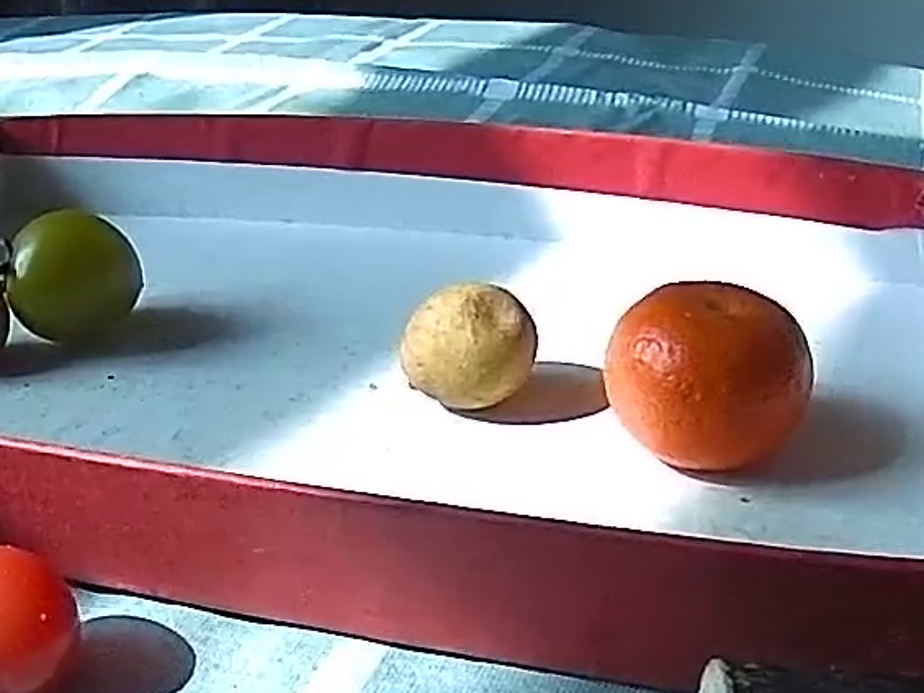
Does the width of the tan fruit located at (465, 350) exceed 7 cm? No
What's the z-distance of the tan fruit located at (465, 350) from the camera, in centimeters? 26.2 cm
